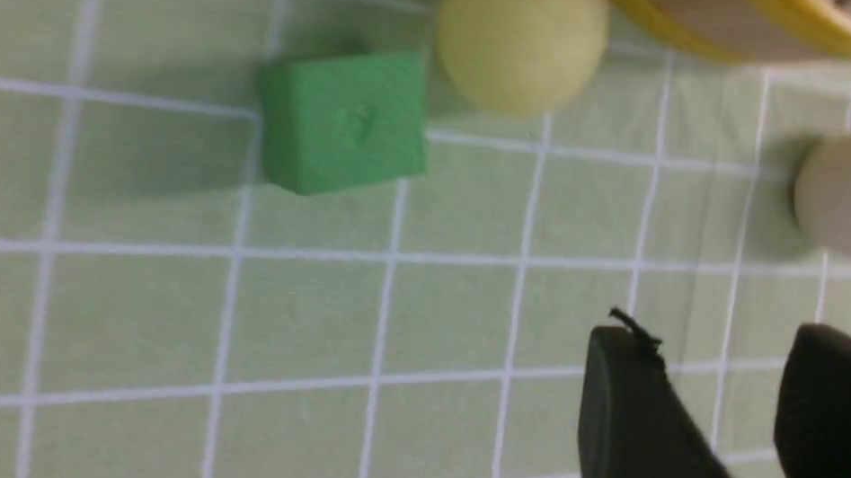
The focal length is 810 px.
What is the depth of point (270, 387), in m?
0.23
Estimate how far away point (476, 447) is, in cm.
26.4
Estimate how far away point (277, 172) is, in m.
0.22
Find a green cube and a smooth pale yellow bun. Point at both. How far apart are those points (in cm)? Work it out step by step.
Green cube: pixel (342, 103), depth ~ 20.3 cm
Smooth pale yellow bun: pixel (522, 20), depth ~ 22.1 cm
Difference in the image plane ~ 5.4 cm
Depth difference = 22.1 - 20.3 = 1.8 cm
Distance = sqrt(difference in the image plane**2 + depth difference**2) = sqrt(5.4**2 + 1.8**2) = 5.7 cm
